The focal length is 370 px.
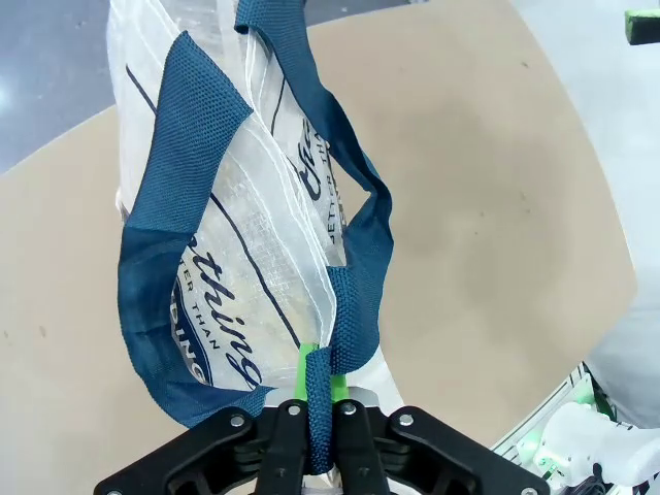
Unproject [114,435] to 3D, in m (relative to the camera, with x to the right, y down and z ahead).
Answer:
(-0.248, 0.188, 0.334)

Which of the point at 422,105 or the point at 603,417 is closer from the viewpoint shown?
the point at 422,105

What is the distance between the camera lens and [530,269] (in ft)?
1.51

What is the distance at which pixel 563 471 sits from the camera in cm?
58.2

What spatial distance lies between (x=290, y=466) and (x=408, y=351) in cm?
34.9

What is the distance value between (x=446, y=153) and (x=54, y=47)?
161.5cm

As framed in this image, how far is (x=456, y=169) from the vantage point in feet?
1.43

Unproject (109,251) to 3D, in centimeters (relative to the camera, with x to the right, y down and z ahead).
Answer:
(-24.0, -1.7, 34.3)

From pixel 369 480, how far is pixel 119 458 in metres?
0.40

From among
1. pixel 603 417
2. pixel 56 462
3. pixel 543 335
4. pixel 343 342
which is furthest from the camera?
pixel 603 417

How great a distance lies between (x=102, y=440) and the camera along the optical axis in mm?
330

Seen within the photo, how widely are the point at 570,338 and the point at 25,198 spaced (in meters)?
0.76

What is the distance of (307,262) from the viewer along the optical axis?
0.423 feet

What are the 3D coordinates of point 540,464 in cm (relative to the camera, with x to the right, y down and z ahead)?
(42.8, 41.5, 62.3)

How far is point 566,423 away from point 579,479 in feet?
0.42

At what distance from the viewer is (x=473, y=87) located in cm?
45.1

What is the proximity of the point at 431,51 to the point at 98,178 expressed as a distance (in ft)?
1.47

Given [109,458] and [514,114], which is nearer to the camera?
[109,458]

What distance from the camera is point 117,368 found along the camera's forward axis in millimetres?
340

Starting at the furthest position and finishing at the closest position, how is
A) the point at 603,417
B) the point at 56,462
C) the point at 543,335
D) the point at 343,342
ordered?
the point at 603,417 > the point at 543,335 > the point at 56,462 > the point at 343,342

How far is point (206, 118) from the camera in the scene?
0.11m

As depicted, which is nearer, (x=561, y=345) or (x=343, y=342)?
(x=343, y=342)

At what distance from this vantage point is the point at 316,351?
127 millimetres
